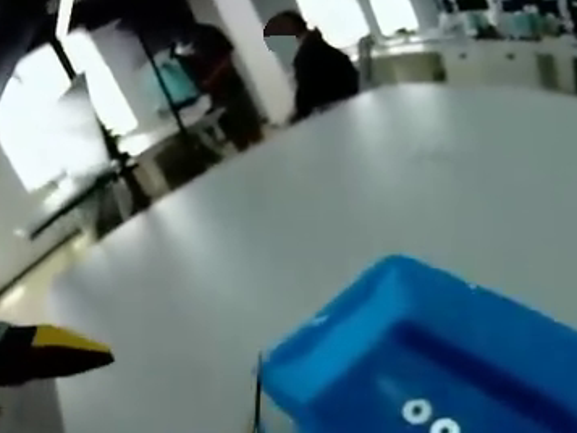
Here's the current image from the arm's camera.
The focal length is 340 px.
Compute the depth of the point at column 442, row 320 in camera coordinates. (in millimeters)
197

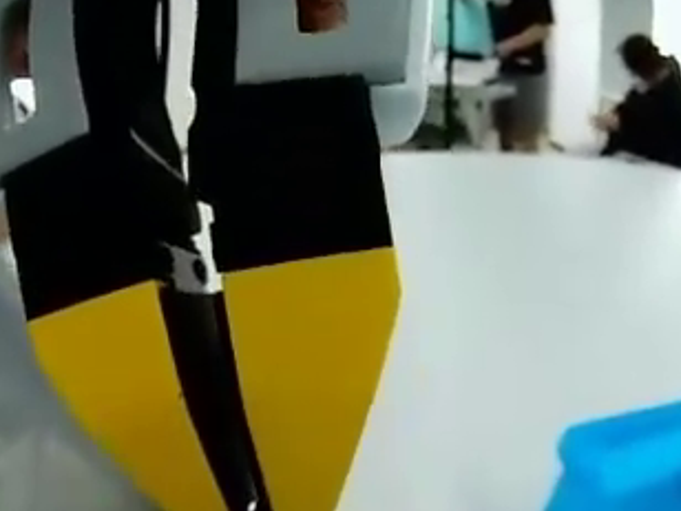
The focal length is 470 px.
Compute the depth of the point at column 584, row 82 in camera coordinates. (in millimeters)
3079

